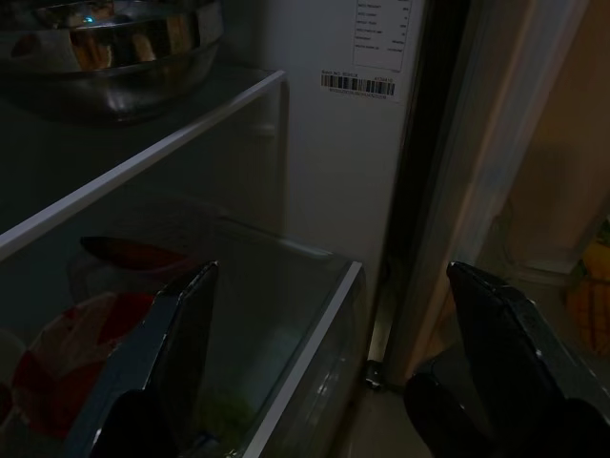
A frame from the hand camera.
The surface at 545,355 lies at roughly 6.9 centimeters from the camera.
The camera is separated from the surface at 476,66 by 31.4 centimeters.
The distance between the lens and the surface at 281,145 is 42.0 centimeters.
The surface at 167,400 sits 7.0 centimeters from the camera.
Looking through the camera, the surface at 531,309 is about 7.9 centimeters away.
Between the surface at 317,346 and the surface at 31,224, the greater distance from the camera belongs to the surface at 317,346.
